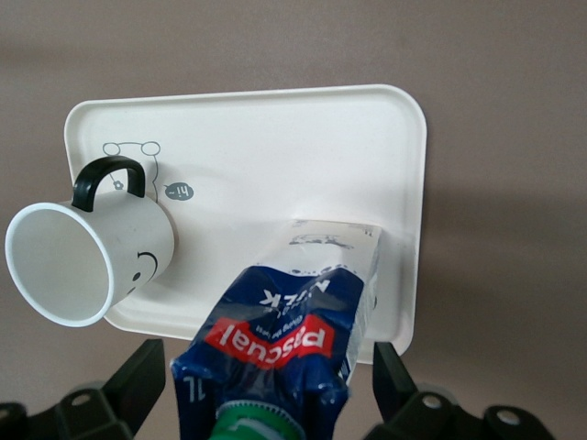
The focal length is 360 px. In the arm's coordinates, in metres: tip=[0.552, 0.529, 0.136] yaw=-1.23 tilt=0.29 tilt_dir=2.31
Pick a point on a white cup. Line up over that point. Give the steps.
White cup: at (78, 256)
Where the gripper would land: (272, 350)
Error right in the picture ≈ -0.207 m
Error up in the picture ≈ -0.001 m
Picture right, in the arm's axes = (cos(yaw), sin(yaw)) = (cos(-1.23), sin(-1.23)) = (0.334, -0.942)
Picture up, in the arm's axes = (-sin(yaw), cos(yaw)) = (0.942, 0.334)
Move = error right × picture right + error up × picture up = -0.207 × (0.334, -0.942) + (-0.001) × (0.942, 0.334) = (-0.070, 0.195) m
New position = tip + move = (0.552, 0.529) + (-0.070, 0.195) = (0.482, 0.724) m
Length of the move = √((-0.070)² + 0.195²) = 0.207 m
Lined up before the move (within 0.02 m)? 0.207 ≥ 0.02, so no
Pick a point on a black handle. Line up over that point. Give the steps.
Black handle: at (96, 170)
Where the gripper would land: (272, 350)
Error right in the picture ≈ -0.154 m
Error up in the picture ≈ 0.075 m
Picture right, in the arm's axes = (cos(yaw), sin(yaw)) = (cos(-1.23), sin(-1.23)) = (0.334, -0.942)
Picture up, in the arm's axes = (-sin(yaw), cos(yaw)) = (0.942, 0.334)
Move = error right × picture right + error up × picture up = -0.154 × (0.334, -0.942) + 0.075 × (0.942, 0.334) = (0.019, 0.170) m
New position = tip + move = (0.552, 0.529) + (0.019, 0.170) = (0.571, 0.699) m
Length of the move = √(0.019² + 0.170²) = 0.171 m
Lined up before the move (within 0.02 m)? 0.171 ≥ 0.02, so no
